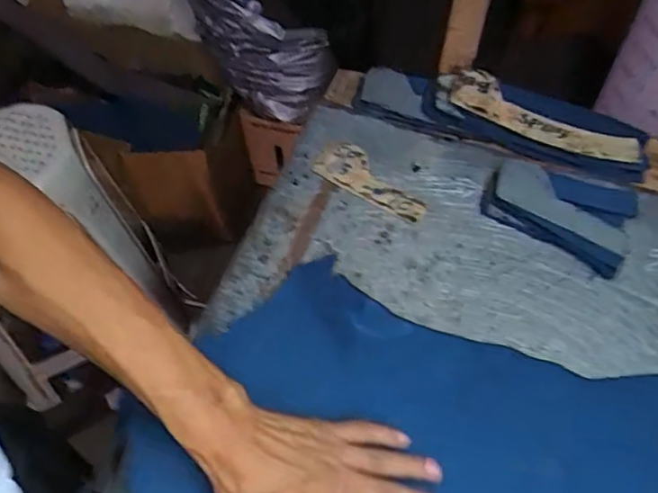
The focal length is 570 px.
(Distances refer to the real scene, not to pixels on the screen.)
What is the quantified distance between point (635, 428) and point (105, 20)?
1673 mm

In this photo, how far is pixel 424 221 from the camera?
22.84 inches

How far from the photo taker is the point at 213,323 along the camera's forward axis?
501mm

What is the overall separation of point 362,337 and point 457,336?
0.282 feet

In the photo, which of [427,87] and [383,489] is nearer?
[383,489]

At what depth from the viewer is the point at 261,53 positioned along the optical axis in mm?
1408

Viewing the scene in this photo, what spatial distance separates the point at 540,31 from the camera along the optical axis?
1281 millimetres

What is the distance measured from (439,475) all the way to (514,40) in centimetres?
116.6

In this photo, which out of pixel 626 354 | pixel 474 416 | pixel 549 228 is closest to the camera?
pixel 474 416

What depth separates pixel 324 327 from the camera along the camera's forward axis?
0.495 m

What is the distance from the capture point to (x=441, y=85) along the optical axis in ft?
2.122

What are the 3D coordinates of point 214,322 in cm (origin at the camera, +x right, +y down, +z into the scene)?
(-10.1, 6.7, 50.1)

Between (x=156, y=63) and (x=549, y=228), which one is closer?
(x=549, y=228)

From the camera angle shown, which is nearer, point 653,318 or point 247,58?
point 653,318

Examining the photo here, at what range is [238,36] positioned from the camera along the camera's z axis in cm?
139.1

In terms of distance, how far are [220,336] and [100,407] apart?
107.9cm

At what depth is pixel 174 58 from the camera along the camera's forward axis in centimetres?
175.2

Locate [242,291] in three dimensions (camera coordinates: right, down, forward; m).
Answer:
(-0.079, 0.042, 0.521)

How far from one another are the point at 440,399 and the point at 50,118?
3.311 feet

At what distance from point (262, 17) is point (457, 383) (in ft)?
3.788

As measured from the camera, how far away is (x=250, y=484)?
0.378 meters

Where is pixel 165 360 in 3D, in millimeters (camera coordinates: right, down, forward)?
(-109, 76, 379)

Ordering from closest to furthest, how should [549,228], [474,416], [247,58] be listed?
[474,416] → [549,228] → [247,58]
